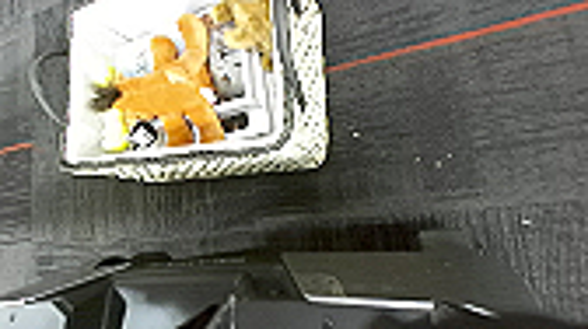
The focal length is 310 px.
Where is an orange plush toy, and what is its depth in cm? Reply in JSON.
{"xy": [162, 96], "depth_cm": 43.2}
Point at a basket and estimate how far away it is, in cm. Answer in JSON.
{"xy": [281, 145], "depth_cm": 34.9}
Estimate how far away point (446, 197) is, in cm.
43.8
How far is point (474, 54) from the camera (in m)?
0.441
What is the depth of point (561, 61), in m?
0.402
